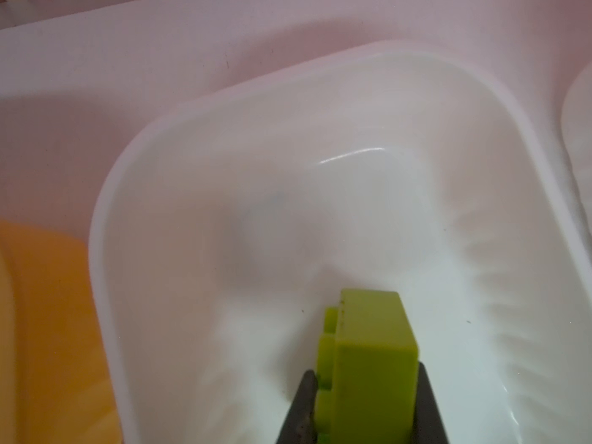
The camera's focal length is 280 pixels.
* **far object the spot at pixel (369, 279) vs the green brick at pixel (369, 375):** spot at pixel (369, 279)
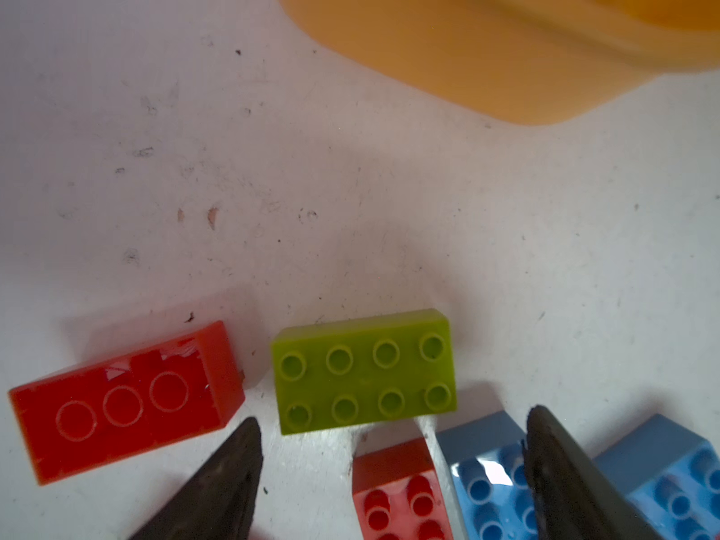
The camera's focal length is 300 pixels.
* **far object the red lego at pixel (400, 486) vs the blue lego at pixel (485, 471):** red lego
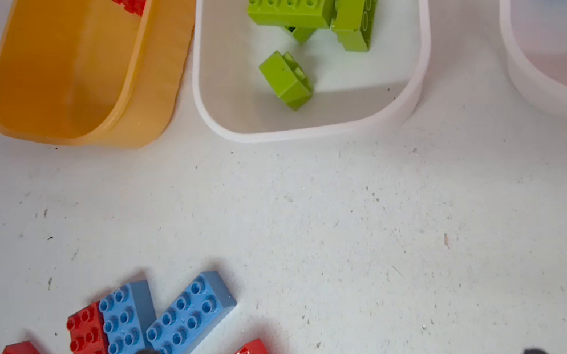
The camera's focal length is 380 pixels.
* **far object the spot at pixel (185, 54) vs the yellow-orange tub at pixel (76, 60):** yellow-orange tub at pixel (76, 60)
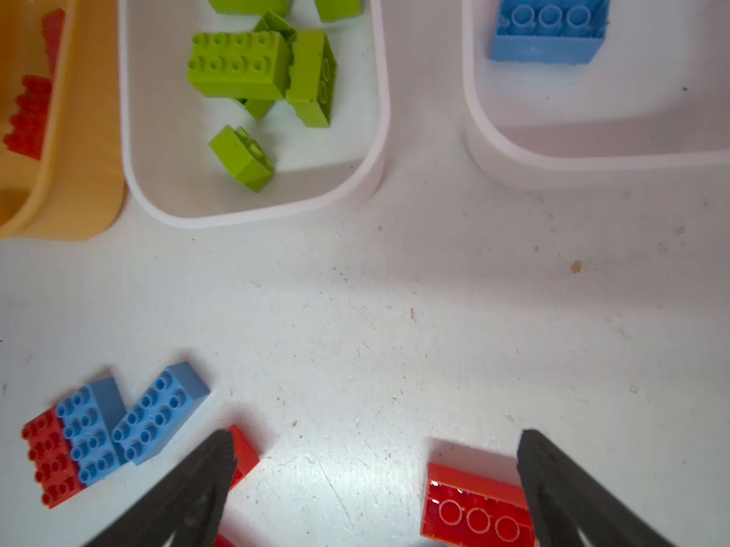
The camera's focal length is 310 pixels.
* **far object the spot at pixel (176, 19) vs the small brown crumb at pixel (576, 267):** spot at pixel (176, 19)
